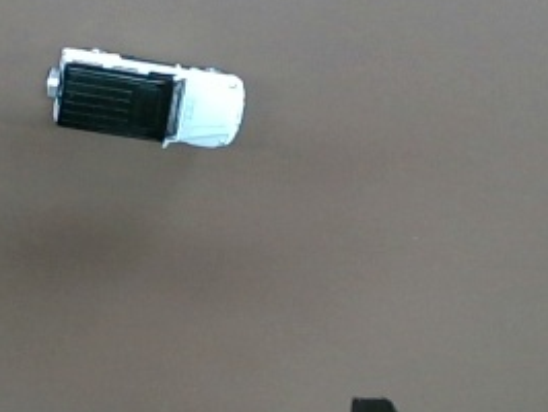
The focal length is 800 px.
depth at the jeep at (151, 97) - 49.3 centimetres
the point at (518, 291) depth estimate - 63.3 centimetres
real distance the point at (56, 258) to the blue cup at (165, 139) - not found
